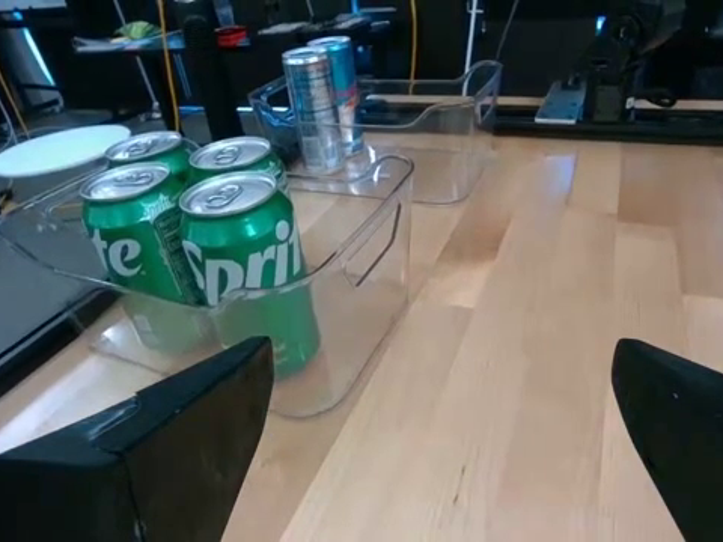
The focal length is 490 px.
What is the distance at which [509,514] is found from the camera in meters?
0.235

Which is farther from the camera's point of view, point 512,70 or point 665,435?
point 512,70

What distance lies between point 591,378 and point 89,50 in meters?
3.300

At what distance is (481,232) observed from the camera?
454 mm

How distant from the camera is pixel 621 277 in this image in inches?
14.69

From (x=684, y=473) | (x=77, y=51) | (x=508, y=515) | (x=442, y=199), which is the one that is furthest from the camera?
(x=77, y=51)

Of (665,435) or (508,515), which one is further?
(508,515)

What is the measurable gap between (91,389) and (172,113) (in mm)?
3147

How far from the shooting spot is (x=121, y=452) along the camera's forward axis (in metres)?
0.061

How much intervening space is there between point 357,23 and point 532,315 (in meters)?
2.329

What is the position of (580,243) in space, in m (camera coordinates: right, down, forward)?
(0.193, -0.024, 0.420)

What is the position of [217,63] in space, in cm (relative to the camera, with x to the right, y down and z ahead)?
(-66.3, -95.7, 228.7)

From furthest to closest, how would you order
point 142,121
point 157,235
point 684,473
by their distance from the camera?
point 142,121, point 157,235, point 684,473

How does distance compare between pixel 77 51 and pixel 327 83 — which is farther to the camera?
pixel 77 51

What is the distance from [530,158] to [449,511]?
0.450 metres

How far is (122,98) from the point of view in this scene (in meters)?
3.934

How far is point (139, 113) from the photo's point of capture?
392.8 centimetres

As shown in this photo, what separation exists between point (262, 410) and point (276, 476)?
19.0 cm

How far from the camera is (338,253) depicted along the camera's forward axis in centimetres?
25.2

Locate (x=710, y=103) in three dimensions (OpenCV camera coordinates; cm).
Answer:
(48.5, -23.4, 65.4)

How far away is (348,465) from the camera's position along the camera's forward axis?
0.270m

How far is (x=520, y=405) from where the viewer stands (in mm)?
287

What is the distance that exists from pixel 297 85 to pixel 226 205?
31.4 centimetres
